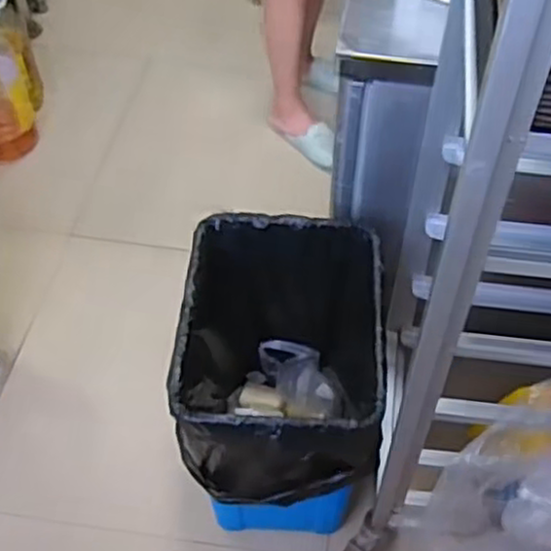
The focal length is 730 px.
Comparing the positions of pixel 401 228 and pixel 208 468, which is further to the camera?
pixel 401 228

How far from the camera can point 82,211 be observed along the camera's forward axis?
2.185 meters

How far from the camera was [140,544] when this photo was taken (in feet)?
4.833

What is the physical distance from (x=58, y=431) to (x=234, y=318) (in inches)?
19.13

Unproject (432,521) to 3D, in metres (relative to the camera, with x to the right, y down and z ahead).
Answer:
(0.251, 0.392, 1.105)

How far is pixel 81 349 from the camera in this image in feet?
5.772

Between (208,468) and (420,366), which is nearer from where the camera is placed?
(420,366)

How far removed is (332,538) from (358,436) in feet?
1.539

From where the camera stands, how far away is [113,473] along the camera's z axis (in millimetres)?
1539

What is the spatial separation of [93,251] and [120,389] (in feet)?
1.916

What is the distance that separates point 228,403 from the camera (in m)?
1.609

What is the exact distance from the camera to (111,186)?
7.112ft

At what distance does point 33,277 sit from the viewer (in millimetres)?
2098

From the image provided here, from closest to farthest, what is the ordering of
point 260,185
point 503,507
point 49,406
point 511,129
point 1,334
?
point 511,129, point 503,507, point 49,406, point 1,334, point 260,185

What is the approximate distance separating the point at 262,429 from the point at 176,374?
0.556 ft

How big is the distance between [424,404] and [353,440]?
163 millimetres

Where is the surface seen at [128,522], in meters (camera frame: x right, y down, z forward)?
(-0.312, 0.520, 1.490)

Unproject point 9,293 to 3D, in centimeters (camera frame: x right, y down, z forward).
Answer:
(-73.5, 6.2, 209.6)

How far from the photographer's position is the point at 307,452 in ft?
3.703

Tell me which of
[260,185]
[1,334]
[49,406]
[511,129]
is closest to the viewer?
[511,129]

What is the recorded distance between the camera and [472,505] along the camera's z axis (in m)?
1.067

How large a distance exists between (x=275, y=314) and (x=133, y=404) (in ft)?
1.282

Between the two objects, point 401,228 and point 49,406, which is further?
point 49,406
